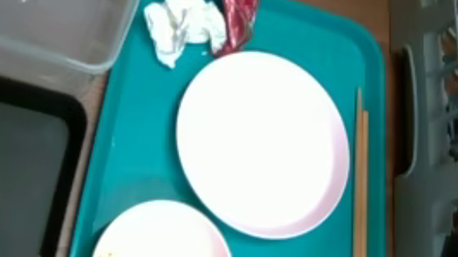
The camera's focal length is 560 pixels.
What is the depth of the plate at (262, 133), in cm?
56.0
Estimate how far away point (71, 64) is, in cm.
43.4
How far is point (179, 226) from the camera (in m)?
0.482
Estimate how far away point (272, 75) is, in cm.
59.5
